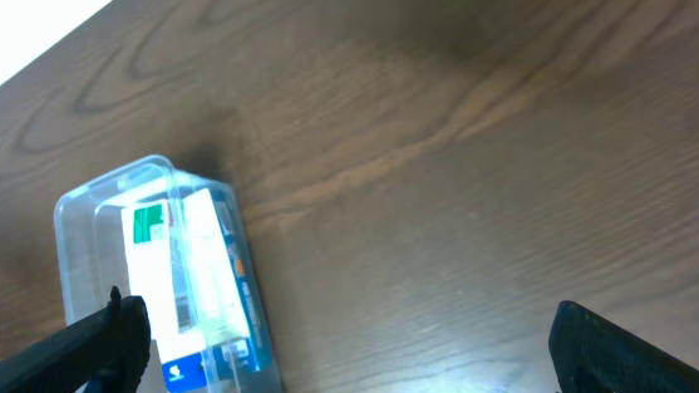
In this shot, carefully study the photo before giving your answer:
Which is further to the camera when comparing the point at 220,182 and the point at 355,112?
the point at 220,182

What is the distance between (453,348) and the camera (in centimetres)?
33.1

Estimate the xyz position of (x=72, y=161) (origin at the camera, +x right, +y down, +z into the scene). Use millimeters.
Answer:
(-335, -43, 487)

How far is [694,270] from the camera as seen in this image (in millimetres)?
282

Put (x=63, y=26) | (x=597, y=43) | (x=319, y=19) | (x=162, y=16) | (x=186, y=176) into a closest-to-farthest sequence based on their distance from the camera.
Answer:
1. (x=597, y=43)
2. (x=186, y=176)
3. (x=319, y=19)
4. (x=162, y=16)
5. (x=63, y=26)

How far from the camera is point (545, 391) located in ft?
1.01

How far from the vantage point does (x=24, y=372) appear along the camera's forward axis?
0.07m

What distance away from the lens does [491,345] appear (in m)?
0.32

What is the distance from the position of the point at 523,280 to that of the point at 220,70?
353 millimetres

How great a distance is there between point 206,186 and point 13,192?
328 mm

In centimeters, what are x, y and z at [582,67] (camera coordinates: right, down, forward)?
(18.2, -10.1, 31.3)

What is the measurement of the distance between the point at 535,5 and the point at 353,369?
1.123 feet

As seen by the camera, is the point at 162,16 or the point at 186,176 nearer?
the point at 186,176

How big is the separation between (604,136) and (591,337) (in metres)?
0.28

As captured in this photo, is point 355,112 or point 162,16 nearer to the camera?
point 355,112

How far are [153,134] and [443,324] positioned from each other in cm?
35.9

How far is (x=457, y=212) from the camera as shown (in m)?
0.34

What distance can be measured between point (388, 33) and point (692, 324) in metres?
0.32

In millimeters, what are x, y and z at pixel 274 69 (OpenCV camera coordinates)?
(-75, -127, 403)

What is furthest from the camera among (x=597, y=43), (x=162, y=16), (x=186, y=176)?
(x=162, y=16)

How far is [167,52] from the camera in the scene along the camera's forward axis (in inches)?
17.73

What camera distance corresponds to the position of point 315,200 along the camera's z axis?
37.9 cm

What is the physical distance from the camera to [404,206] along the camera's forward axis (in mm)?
351
